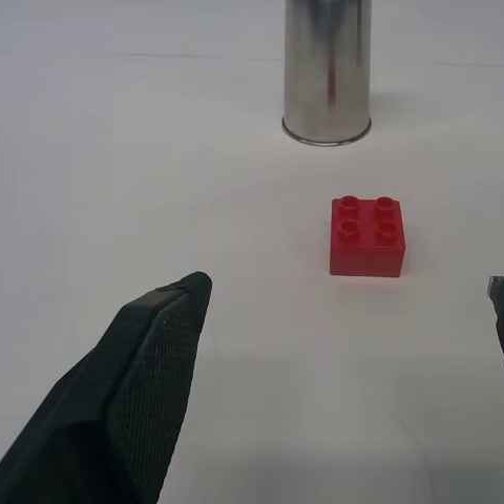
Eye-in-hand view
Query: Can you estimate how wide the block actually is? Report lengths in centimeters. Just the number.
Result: 3.0
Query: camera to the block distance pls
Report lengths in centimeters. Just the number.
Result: 17.0
